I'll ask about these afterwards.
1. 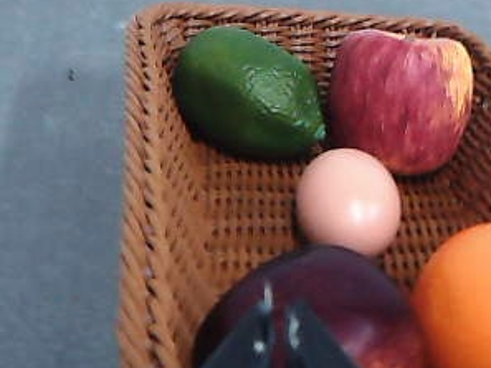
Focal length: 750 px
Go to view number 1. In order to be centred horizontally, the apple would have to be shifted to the left.
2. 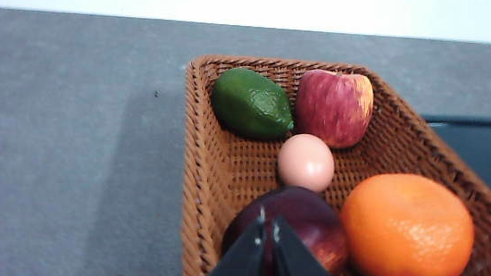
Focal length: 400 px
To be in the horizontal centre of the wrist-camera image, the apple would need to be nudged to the left.
